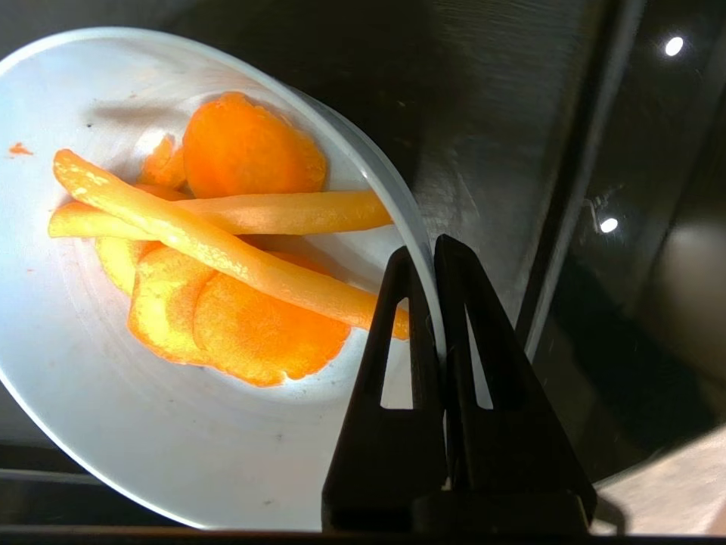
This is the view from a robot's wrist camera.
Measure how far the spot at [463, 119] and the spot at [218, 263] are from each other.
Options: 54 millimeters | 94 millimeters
94 millimeters

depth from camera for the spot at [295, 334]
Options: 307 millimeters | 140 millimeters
140 millimeters

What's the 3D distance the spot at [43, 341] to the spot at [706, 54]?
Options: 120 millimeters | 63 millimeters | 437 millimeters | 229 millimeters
229 millimeters

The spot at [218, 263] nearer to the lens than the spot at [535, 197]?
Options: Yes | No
Yes

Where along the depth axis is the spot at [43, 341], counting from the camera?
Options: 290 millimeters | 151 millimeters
151 millimeters

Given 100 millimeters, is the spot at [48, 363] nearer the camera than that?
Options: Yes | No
No

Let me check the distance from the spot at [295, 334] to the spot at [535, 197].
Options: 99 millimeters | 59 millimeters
99 millimeters

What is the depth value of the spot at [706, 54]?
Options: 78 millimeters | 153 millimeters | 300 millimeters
153 millimeters

